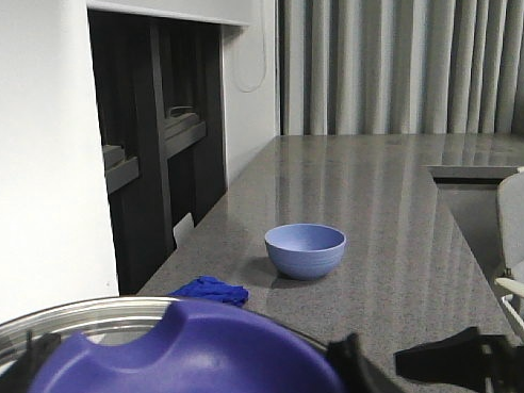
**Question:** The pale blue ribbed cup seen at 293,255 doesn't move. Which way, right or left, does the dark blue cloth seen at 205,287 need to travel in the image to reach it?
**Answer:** right

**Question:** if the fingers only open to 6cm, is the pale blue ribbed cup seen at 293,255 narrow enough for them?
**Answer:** no

